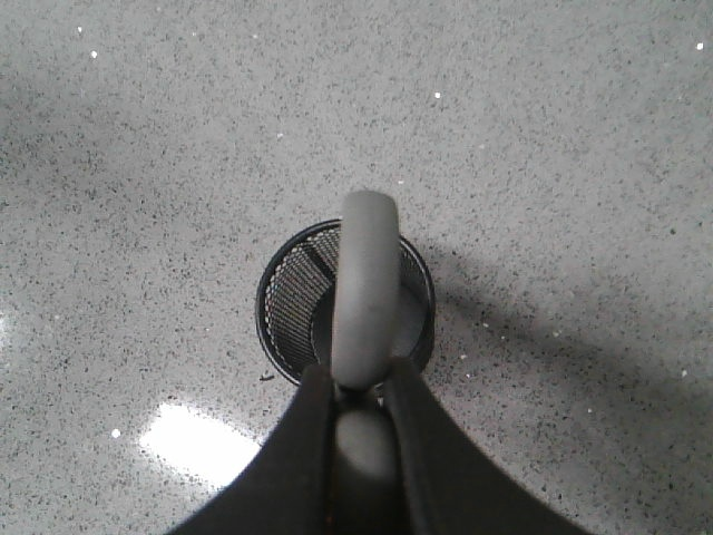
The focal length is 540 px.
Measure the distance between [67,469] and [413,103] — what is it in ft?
1.13

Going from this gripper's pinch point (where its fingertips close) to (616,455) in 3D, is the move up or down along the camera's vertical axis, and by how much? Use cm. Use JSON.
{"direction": "down", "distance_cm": 8.2}

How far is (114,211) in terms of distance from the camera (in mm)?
413

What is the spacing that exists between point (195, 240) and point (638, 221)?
11.89 inches

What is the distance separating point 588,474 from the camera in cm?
31.3

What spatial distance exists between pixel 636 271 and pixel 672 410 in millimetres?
84

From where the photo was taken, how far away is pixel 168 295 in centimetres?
38.5

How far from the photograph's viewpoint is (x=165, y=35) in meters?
0.46

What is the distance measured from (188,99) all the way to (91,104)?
8.3 centimetres

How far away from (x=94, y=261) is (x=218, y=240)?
95 mm

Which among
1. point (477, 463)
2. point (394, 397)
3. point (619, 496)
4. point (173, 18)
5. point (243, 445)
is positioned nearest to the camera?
point (477, 463)

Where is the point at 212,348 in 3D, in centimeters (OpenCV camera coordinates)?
(-10.0, 6.2, 36.9)

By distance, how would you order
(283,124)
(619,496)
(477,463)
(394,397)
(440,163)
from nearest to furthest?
(477,463) < (394,397) < (619,496) < (440,163) < (283,124)

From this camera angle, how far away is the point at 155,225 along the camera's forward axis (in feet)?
1.33

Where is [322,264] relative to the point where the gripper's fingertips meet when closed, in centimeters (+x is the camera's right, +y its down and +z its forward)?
(-2.3, -2.7, 19.8)

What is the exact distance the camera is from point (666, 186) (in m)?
0.36

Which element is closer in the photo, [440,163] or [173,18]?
[440,163]

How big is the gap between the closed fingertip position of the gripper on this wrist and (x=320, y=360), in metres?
0.24

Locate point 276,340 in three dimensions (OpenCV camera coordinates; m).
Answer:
(-0.042, 0.043, 0.276)

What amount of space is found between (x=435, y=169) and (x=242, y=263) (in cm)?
15.1

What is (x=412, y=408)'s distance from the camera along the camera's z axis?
9.1 cm

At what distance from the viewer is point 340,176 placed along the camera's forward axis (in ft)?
1.30

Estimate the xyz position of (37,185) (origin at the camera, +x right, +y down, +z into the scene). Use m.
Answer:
(-0.253, -0.055, 0.430)

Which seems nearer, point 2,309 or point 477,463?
point 477,463

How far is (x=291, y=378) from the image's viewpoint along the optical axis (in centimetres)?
25.6

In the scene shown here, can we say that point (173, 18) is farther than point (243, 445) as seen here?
Yes

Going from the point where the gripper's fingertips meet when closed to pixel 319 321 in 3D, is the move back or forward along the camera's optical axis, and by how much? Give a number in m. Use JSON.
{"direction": "forward", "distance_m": 0.241}
